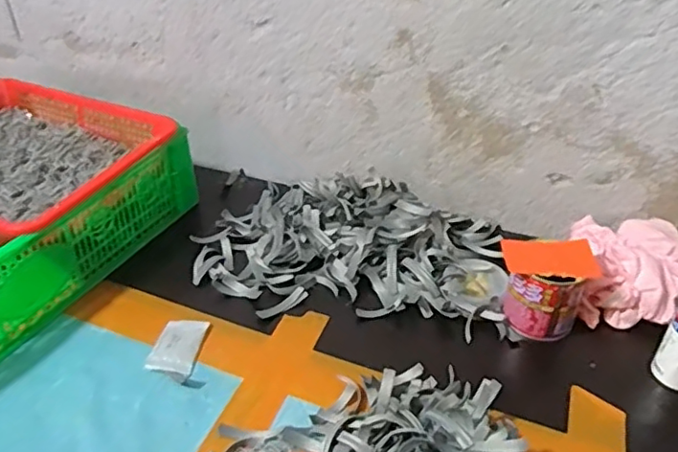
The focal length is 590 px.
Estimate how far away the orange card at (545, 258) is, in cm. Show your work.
Opposite edges: (503, 258), (596, 259)
Physical size ≈ 8.4 cm
Size in the image = √((596 − 503)² + (259 − 258)²) = 93 px
Distance = focal length × physical size / size in the image = 590 × 8.4 / 93 = 53.3 cm
